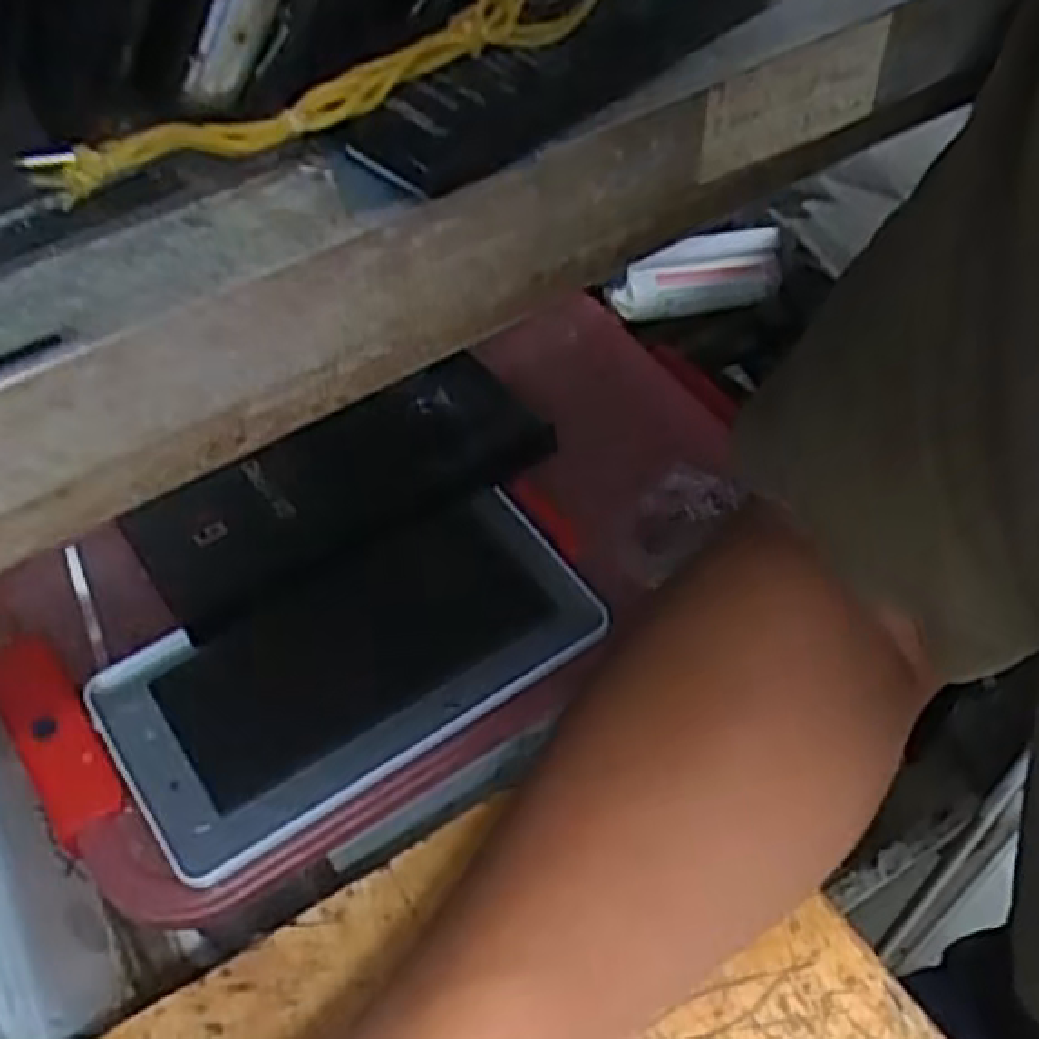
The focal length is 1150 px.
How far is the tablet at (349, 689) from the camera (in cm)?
44.5
